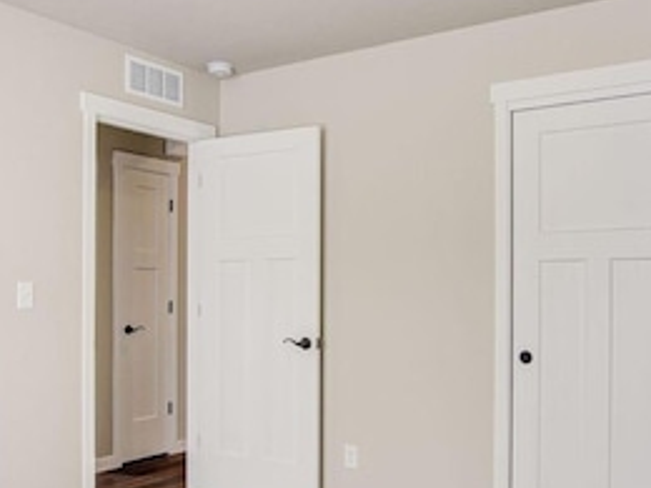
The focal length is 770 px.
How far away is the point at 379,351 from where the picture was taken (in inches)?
154

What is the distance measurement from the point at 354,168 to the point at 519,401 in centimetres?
145

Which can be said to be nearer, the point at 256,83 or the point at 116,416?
the point at 256,83

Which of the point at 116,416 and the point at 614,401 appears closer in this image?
the point at 614,401

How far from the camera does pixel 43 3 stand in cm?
349

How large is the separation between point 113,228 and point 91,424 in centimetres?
203

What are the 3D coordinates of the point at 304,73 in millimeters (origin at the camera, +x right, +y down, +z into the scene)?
(-113, -899, 4290)

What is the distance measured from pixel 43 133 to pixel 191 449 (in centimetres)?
192

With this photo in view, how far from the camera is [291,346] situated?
4.08 metres

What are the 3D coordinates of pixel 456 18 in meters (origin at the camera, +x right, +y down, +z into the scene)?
(0.60, -1.01, 3.63)

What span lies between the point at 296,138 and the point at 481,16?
1.12m

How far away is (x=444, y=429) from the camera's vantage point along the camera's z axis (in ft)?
12.1

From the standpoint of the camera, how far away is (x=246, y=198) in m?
4.30

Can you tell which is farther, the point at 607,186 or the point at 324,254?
the point at 324,254

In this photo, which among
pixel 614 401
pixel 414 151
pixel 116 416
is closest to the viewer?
pixel 614 401

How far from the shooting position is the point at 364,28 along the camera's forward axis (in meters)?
3.77

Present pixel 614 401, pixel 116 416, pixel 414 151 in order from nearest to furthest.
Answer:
pixel 614 401
pixel 414 151
pixel 116 416

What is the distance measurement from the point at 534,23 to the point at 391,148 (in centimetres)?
87

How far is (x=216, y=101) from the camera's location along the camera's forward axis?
4.58 metres

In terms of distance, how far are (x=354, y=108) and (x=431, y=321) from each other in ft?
3.88

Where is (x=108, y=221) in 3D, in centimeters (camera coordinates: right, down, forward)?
(-151, -14, 546)

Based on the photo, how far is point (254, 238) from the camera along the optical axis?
4.25 m

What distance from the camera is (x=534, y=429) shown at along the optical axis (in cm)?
344
